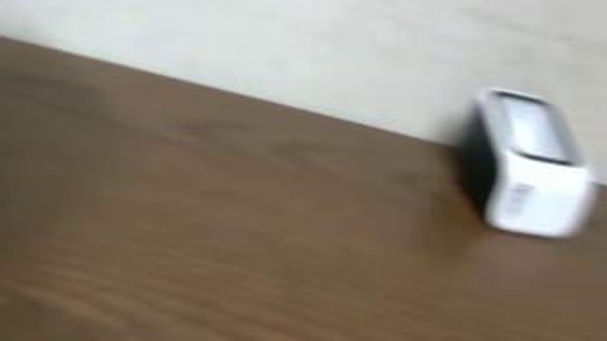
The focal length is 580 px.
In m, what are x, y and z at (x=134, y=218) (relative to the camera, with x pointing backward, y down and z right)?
(-0.382, 0.032, -0.114)

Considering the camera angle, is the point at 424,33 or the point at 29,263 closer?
the point at 29,263

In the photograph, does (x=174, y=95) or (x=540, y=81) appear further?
(x=540, y=81)

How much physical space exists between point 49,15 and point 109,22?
59mm

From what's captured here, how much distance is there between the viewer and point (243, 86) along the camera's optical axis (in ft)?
1.981

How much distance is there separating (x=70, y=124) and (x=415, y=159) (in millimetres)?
326

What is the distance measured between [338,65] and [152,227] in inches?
11.56

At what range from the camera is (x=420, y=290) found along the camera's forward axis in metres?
0.408

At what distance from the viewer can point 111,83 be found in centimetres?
54.3

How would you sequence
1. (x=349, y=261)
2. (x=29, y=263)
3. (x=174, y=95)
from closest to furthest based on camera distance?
(x=29, y=263) < (x=349, y=261) < (x=174, y=95)

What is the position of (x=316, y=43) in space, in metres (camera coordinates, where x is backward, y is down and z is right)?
(-0.586, -0.126, 0.012)

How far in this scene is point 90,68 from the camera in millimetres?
556

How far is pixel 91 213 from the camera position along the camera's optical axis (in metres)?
0.375

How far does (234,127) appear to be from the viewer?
535 millimetres

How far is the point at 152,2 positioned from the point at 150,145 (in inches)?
6.78

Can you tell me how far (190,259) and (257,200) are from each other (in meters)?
0.094

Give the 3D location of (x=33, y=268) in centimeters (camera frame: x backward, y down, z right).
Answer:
(-31.8, 5.6, -15.5)

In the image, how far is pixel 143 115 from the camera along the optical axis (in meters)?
0.506

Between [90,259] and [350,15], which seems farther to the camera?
[350,15]

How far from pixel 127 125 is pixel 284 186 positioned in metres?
0.142

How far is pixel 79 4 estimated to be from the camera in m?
0.557

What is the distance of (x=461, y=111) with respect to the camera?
62.6 cm

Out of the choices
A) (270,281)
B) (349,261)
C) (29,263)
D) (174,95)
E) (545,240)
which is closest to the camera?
(29,263)
